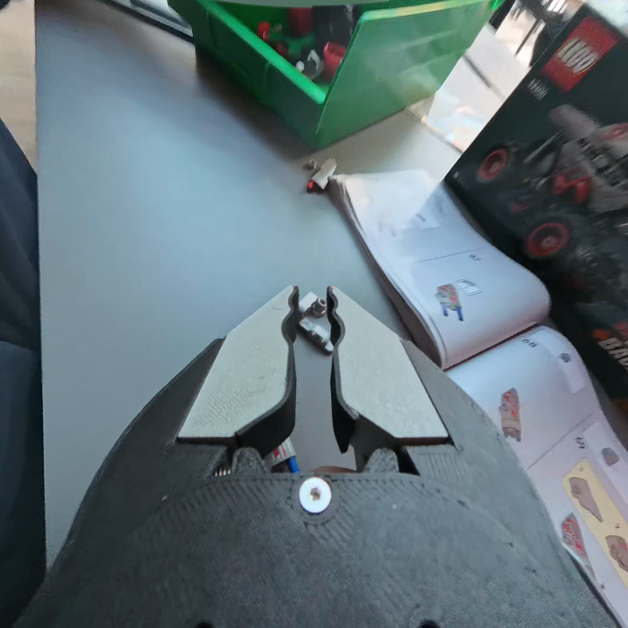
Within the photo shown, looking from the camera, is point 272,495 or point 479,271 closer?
point 272,495

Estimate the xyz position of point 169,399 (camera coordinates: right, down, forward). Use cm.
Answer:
(-4.0, 2.4, 7.2)

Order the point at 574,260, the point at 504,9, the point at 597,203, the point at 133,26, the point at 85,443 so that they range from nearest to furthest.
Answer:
1. the point at 85,443
2. the point at 597,203
3. the point at 574,260
4. the point at 133,26
5. the point at 504,9

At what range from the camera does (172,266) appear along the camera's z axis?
17.9 centimetres

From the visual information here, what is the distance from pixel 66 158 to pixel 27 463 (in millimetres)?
200

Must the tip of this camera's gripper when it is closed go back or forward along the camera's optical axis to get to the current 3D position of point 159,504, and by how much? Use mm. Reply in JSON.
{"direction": "back", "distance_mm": 101}

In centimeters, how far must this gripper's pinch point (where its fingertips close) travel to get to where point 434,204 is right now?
19.8

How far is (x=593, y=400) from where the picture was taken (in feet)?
0.69

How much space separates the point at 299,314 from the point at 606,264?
9.39 inches

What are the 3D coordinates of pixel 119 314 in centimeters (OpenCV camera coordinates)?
(-11.7, 0.0, 15.9)

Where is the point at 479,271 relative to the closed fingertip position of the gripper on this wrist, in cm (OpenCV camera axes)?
(14.2, -2.2, 7.2)

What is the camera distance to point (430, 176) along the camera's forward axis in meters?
0.29

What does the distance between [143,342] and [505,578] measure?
0.18 metres

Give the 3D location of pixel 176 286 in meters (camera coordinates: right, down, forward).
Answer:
(-0.091, -0.019, 0.174)

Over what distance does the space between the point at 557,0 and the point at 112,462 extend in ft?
7.89

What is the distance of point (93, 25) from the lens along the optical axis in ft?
0.84

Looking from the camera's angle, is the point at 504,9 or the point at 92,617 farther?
the point at 504,9

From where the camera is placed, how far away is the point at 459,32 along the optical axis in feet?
0.92

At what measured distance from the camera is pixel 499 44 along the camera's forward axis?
1.750ft

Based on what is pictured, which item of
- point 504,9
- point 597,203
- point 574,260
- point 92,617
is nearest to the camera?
point 92,617

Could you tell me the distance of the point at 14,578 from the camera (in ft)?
0.35

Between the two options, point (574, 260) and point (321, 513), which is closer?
point (321, 513)

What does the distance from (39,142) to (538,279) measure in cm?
40.5

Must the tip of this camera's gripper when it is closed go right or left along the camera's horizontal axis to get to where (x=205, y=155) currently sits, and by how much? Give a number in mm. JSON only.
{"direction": "left", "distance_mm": 93}

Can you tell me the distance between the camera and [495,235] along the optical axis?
0.878ft

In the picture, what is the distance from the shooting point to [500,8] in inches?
63.77

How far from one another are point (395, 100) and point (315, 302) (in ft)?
0.89
